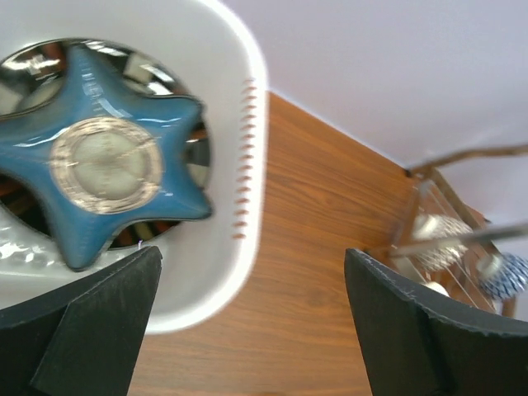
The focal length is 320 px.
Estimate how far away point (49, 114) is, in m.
0.30
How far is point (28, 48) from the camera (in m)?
0.30
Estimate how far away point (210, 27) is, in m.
0.36
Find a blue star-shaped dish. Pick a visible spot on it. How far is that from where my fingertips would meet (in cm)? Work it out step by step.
Where the fingertips would meet: at (251, 253), depth ≈ 14.8 cm
Blue star-shaped dish: at (96, 94), depth ≈ 32.6 cm
Forward = object depth - fingertip depth = 32.6 - 14.8 = 17.8 cm
Right of the fingertips ≈ -16.9 cm
Down from the fingertips ≈ -13.3 cm
Total distance = √(forward² + right² + down²) = √(17.8² + (-16.9)² + (-13.3)²) = 27.9 cm
